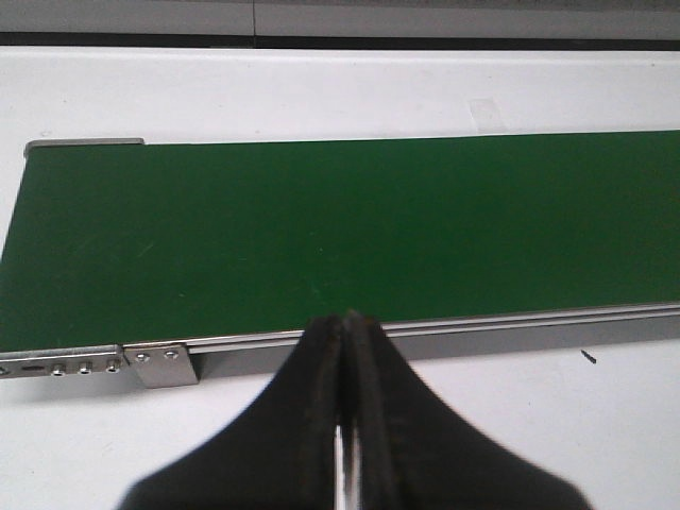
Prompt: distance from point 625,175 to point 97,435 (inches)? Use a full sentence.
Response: Measured point to point, point 625,175 and point 97,435 are 16.1 inches apart.

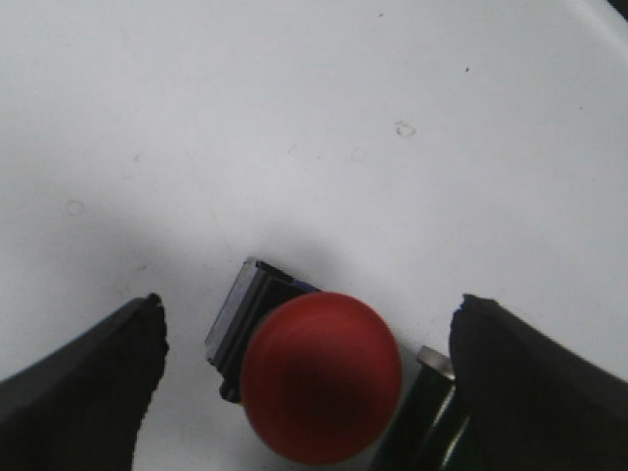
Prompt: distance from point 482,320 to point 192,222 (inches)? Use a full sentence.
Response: Measured point to point, point 482,320 and point 192,222 are 4.3 inches apart.

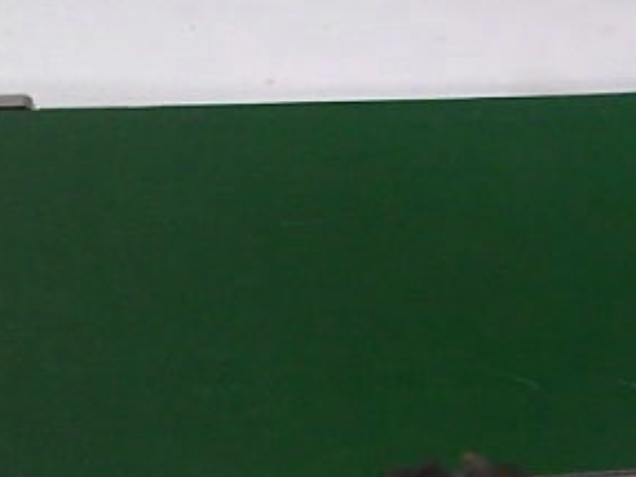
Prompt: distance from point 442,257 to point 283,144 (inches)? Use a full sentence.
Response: Measured point to point, point 442,257 and point 283,144 are 2.8 inches apart.

